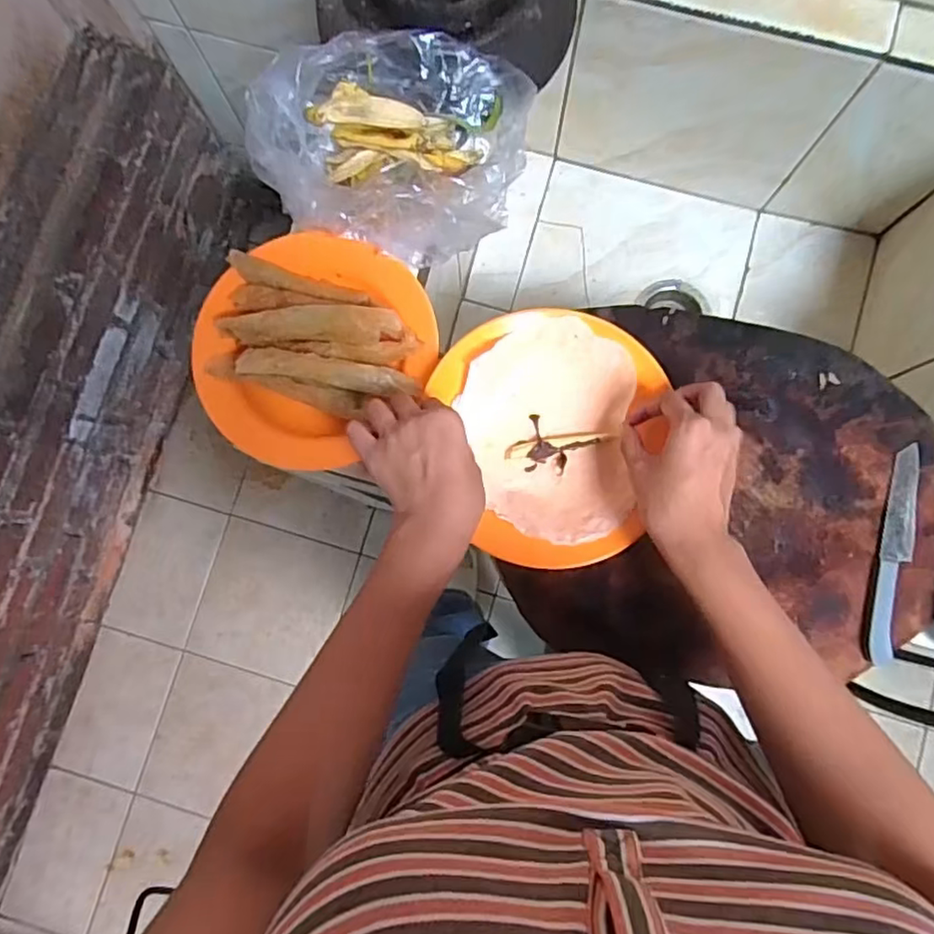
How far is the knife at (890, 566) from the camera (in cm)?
52.8
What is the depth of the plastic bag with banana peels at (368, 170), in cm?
56.5
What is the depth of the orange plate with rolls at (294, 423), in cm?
56.2
